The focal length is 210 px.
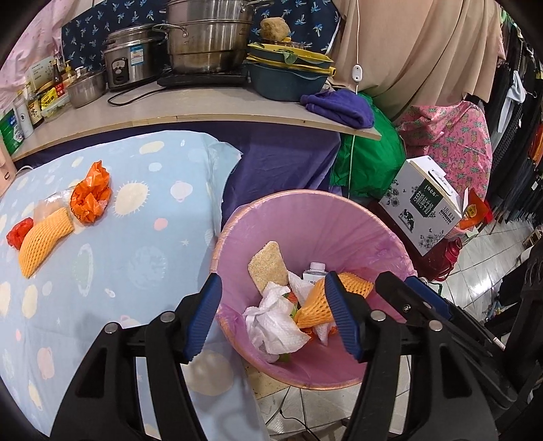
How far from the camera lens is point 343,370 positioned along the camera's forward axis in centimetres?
16.7

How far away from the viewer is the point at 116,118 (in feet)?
1.21

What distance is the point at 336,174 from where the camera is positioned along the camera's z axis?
2.215 ft

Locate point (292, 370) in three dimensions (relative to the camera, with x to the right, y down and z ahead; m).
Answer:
(0.021, 0.153, 0.173)

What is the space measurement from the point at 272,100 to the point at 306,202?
0.35m

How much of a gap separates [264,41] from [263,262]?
723 mm

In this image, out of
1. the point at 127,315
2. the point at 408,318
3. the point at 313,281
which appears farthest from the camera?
the point at 313,281

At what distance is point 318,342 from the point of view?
0.931 ft

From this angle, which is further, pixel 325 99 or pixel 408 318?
pixel 325 99

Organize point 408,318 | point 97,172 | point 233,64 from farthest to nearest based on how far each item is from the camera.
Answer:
point 233,64 → point 97,172 → point 408,318

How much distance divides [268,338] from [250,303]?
0.197ft

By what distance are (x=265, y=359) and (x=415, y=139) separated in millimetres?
996

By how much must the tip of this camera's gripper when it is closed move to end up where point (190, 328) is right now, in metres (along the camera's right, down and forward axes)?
(-0.032, 0.009, -0.059)

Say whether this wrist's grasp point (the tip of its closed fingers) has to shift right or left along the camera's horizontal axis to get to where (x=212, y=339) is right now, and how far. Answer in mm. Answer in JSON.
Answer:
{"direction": "left", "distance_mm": 59}

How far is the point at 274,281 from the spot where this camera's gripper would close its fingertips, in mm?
190

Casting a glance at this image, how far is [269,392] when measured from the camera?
0.31m

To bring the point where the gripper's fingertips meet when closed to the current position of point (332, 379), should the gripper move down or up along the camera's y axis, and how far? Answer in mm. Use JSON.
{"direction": "down", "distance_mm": 114}

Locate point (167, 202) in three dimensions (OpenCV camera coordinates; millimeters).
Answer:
(-149, -26, 271)

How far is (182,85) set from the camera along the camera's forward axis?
504mm

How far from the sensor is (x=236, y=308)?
0.21 metres

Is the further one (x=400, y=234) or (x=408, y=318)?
(x=400, y=234)

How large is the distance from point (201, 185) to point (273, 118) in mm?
229

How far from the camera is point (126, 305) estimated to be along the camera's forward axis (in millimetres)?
173

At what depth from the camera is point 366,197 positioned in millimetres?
741

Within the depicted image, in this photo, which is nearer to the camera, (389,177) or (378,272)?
(378,272)

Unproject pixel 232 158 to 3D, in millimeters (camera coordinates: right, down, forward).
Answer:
(-94, -147, 479)

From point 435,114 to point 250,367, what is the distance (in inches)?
40.62
